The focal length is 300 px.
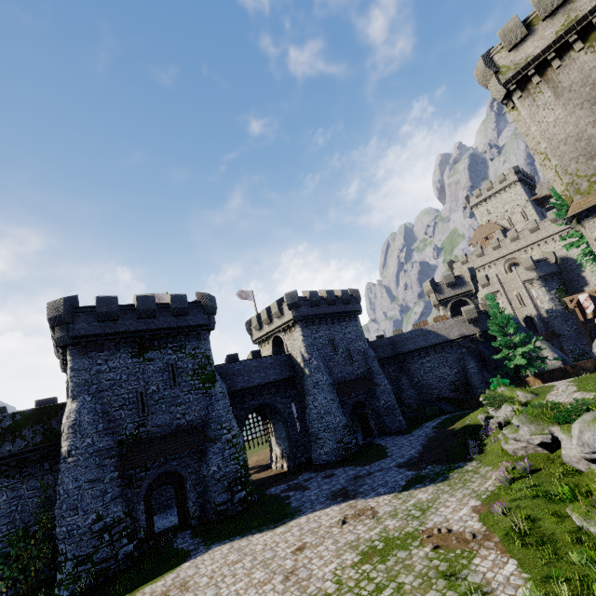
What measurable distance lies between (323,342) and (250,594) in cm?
2332

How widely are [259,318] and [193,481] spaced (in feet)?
65.0

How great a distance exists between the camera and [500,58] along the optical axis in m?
22.5

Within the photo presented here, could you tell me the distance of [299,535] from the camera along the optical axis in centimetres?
1485

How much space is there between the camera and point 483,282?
52438 millimetres

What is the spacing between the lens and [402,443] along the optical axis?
89.7 ft

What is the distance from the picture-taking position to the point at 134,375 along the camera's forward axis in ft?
71.8

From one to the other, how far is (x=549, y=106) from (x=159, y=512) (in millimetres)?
44140

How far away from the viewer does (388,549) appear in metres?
11.9

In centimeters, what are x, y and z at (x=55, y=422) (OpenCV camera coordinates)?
(-1669, 855, 2050)

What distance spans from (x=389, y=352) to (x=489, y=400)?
1696 centimetres

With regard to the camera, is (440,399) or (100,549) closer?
(100,549)

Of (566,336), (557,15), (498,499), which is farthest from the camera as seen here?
(566,336)

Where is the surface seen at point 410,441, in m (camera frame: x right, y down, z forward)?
(10.28, 13.18, 27.30)

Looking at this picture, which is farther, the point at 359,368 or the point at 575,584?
the point at 359,368

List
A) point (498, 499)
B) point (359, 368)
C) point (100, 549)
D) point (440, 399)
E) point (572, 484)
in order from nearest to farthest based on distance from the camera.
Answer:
point (572, 484), point (498, 499), point (100, 549), point (359, 368), point (440, 399)

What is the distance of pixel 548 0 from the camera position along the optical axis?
65.2 ft

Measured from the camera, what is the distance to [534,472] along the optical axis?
45.7 feet

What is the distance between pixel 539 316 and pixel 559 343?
4.63 metres

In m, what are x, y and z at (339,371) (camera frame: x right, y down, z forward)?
(4.60, 8.12, 33.09)

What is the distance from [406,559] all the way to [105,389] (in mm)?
20065

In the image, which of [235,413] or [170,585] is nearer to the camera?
[170,585]

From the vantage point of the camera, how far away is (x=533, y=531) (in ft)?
32.5
